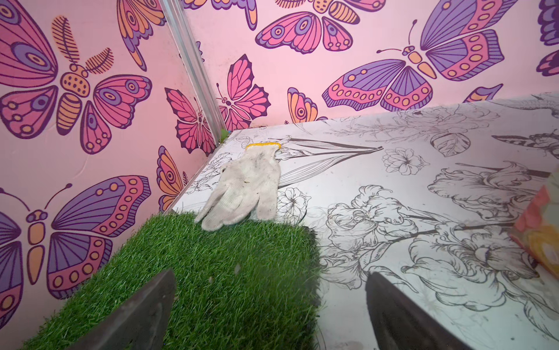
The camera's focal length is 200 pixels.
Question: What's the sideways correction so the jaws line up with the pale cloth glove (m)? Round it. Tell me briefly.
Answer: My estimate is 0.04 m left.

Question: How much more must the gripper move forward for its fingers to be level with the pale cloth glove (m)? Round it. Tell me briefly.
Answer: That'd be 0.23 m.

